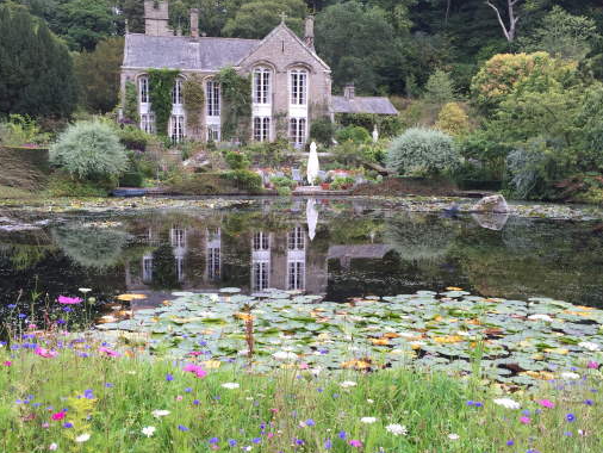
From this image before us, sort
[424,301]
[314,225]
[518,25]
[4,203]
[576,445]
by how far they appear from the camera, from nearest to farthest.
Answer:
1. [576,445]
2. [424,301]
3. [314,225]
4. [4,203]
5. [518,25]

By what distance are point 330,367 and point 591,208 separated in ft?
58.9

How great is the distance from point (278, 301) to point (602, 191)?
18002 millimetres

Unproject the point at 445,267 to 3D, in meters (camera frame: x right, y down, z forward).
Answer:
(2.22, 0.64, 9.26)

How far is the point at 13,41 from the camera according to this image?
32.3 meters

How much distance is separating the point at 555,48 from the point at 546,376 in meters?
43.0

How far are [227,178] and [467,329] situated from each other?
19.4 metres

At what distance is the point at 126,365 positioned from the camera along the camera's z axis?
3632mm

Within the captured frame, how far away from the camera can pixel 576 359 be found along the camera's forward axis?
4.67 metres

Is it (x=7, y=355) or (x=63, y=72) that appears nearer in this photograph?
(x=7, y=355)

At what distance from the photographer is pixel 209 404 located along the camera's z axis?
10.2 ft

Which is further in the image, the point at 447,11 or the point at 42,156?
the point at 447,11

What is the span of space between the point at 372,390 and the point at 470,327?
8.01 feet

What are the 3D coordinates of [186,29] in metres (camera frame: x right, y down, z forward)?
(-11.08, -18.97, 58.84)

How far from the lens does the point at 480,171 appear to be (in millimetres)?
27253

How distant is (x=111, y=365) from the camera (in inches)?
138

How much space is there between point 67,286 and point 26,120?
88.7 ft

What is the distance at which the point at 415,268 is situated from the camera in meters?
9.13

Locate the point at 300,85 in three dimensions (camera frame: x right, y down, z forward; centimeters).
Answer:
(-3, -875, 3774)

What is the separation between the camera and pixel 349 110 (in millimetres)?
43316

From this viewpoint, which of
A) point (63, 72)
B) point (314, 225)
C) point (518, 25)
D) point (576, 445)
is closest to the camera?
point (576, 445)

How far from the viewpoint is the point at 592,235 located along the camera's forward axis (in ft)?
43.7
